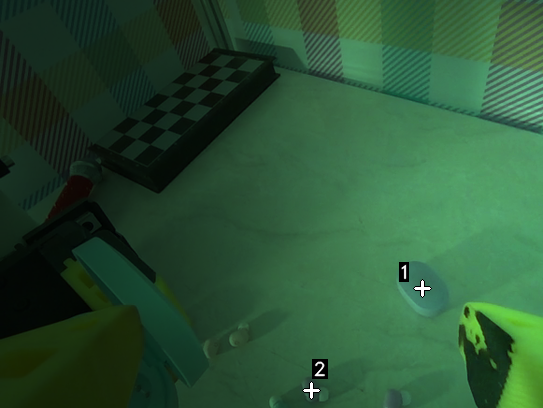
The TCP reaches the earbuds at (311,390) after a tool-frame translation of 1.4 cm right, 25.7 cm down and 15.8 cm forward.
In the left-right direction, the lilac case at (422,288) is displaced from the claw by 13.0 cm right.
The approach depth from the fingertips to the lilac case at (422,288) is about 22.5 cm.
